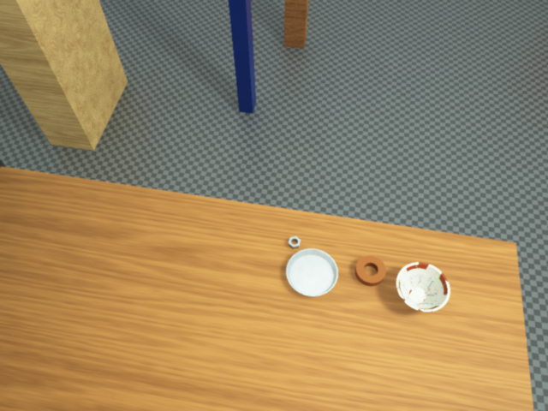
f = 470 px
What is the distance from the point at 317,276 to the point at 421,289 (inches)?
9.2
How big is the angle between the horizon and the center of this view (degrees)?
58
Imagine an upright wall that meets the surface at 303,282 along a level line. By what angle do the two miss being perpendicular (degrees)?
0
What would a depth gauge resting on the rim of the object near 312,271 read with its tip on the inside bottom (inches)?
0.6
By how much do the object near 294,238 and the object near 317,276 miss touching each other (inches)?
0.6
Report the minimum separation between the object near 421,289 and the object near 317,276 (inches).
5.0
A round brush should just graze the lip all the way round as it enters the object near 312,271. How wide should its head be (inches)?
4.4
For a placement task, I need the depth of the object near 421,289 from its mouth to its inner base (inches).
1.9
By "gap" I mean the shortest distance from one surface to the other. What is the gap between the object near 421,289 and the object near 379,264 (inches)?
1.4
